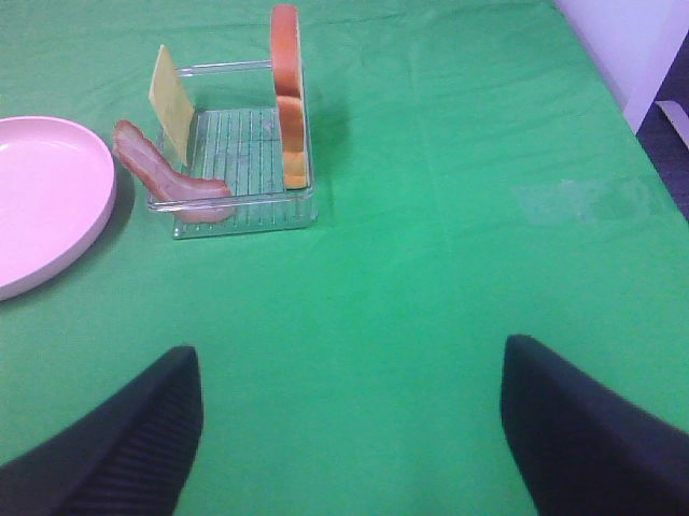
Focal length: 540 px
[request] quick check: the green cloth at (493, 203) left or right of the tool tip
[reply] Right
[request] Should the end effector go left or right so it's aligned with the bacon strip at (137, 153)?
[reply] Left
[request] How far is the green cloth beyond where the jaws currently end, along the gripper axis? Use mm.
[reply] 348 mm
